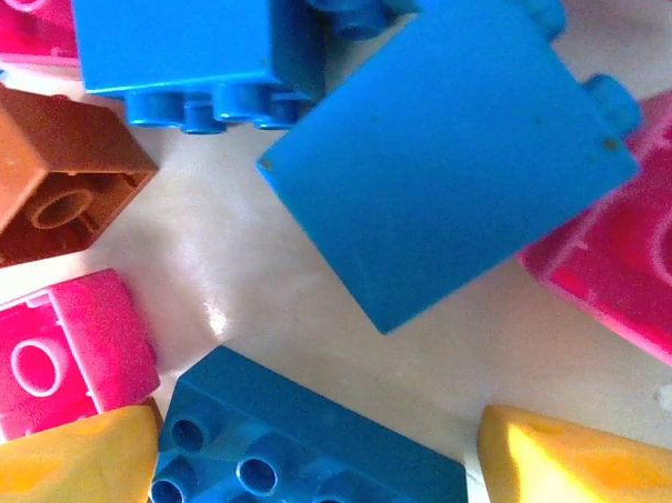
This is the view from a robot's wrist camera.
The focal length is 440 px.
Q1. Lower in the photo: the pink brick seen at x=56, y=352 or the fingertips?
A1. the fingertips

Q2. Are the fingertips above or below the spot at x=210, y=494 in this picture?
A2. above

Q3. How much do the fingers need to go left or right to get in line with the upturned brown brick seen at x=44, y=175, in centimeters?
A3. left 4.7

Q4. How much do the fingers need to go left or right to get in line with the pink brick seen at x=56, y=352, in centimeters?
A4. left 5.7

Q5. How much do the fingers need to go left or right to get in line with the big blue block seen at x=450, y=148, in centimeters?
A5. right 1.6

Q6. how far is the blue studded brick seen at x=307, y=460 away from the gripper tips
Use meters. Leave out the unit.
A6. 0.009

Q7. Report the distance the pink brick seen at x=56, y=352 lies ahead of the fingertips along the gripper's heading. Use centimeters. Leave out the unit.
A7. 0.7

